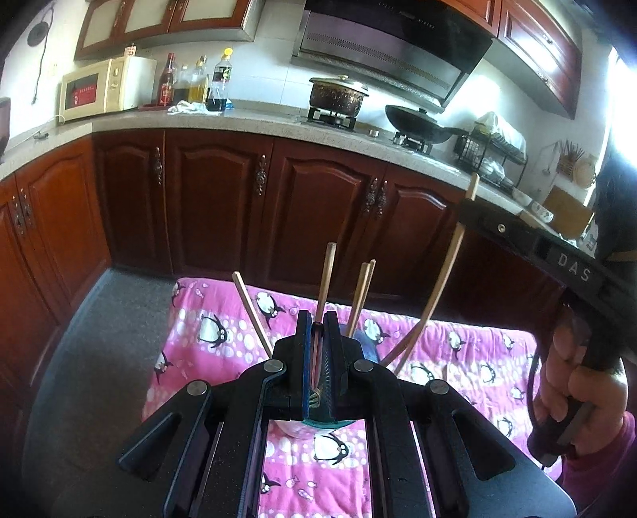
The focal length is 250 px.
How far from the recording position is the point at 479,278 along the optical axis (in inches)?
44.62

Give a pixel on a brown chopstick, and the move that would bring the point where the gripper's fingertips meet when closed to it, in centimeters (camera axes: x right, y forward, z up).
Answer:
(327, 271), offset (1.3, 12.6, 2.4)

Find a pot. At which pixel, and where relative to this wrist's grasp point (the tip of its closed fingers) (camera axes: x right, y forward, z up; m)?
(339, 98), offset (0.090, 0.650, 0.650)

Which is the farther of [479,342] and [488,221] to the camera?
[479,342]

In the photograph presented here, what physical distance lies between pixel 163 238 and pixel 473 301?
1600mm

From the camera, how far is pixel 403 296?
3.855 ft

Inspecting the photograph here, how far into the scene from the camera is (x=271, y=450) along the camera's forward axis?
0.250 m

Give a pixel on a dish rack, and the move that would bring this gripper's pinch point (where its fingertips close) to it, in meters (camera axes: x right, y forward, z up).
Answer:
(493,155), offset (1.061, 0.941, 0.662)

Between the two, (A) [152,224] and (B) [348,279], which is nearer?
(A) [152,224]

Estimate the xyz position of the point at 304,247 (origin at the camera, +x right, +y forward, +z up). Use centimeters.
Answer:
(-4.3, 98.1, 5.5)

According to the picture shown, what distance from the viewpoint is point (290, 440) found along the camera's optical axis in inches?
10.58

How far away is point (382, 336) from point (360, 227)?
59.0 cm

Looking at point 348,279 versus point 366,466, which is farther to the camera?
point 348,279

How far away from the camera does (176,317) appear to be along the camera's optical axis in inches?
14.24

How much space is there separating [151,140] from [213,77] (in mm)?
349

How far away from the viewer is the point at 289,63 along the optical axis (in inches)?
37.68

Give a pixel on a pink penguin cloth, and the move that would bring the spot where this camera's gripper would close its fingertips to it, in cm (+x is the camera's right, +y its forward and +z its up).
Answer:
[223,318], offset (-14.7, 23.5, -5.8)

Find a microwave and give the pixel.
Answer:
(104, 88)

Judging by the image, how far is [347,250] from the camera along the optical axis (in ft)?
3.275

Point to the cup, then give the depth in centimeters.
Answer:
[302,428], 21.7 centimeters

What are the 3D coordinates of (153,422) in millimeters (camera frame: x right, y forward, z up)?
(-46, 46, -45)

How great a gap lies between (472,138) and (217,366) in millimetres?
1634

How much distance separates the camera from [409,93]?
1.048 meters
